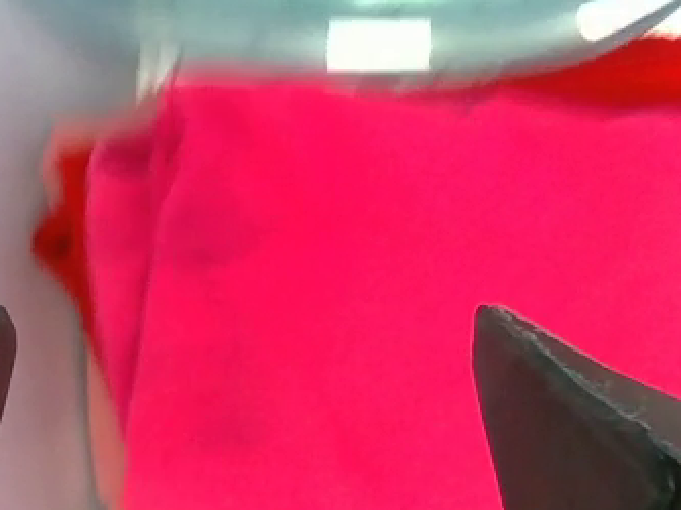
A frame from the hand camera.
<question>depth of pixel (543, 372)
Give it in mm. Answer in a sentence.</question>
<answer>Along the camera's viewing axis, pixel (543, 372) is 114 mm out.</answer>
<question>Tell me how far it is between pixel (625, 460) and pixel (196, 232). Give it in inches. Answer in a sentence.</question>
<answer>Pixel (196, 232) lies at a distance from pixel (625, 460) of about 7.7 in.</answer>
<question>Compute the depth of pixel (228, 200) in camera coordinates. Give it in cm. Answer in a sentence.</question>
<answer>Looking through the camera, pixel (228, 200) is about 26.4 cm away.</answer>
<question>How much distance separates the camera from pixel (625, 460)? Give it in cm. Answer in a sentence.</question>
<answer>The estimated depth of pixel (625, 460) from the camera is 8.9 cm.</answer>
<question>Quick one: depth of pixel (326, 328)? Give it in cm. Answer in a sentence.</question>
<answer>From the viewpoint of this photo, pixel (326, 328) is 27.3 cm away.</answer>
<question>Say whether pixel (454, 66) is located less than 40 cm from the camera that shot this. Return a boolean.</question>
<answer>True</answer>
